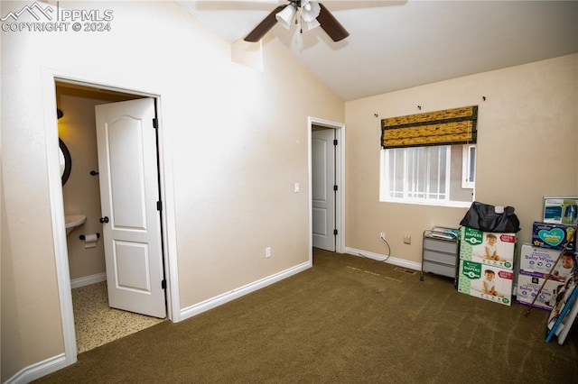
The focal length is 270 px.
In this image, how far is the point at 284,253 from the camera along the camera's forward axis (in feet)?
11.9

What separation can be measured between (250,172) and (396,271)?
7.96 feet

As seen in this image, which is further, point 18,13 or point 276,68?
point 276,68

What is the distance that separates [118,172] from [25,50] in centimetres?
115

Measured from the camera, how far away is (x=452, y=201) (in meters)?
3.55

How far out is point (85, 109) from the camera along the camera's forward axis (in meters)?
3.37

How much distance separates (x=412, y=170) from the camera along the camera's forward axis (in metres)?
3.89

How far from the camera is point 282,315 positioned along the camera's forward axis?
2686 millimetres

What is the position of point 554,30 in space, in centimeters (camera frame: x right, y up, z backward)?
(238, 145, -243)

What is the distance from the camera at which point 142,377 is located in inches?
75.4

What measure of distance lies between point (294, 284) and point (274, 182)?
4.31ft

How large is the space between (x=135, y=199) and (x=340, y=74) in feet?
9.62

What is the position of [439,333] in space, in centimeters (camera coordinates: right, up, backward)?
(131, -123, -236)

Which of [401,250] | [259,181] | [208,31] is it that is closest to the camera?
[208,31]

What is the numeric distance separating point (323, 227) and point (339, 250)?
0.47 meters

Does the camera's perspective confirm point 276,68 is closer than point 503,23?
No

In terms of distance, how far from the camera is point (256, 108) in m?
3.19

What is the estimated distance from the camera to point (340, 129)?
441cm

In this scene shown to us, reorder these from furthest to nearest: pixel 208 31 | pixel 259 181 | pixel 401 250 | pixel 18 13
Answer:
pixel 401 250
pixel 259 181
pixel 208 31
pixel 18 13

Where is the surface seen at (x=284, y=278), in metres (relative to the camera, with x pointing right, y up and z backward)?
(-0.07, -1.15, -3.59)

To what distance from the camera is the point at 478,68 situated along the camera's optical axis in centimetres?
308

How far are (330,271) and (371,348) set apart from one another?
65.0 inches
